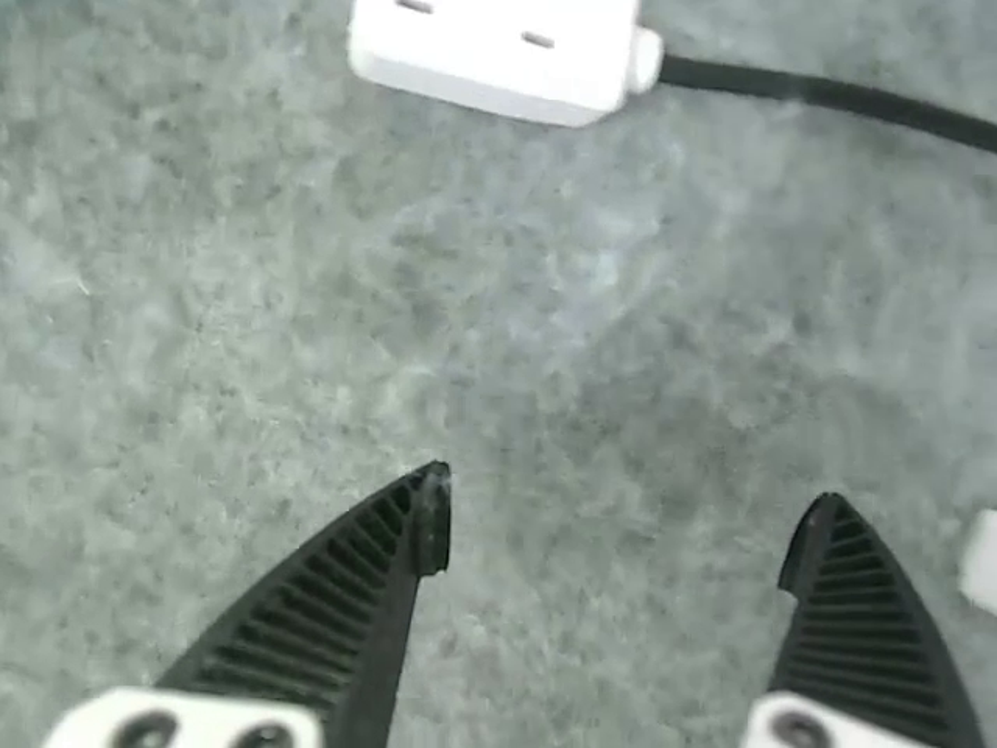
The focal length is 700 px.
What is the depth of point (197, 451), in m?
0.144
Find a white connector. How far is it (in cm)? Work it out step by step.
Position in the image: (538, 61)
Edge pixels: (351, 63), (659, 63)
Size in the image = 659 − 351 = 308 px
Real size ≈ 5.9 cm
Depth = focal length × real size ÷ size in the image = 700 × 5.9 ÷ 308 = 13.4 cm
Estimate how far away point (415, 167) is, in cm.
14.4
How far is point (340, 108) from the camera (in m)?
0.141
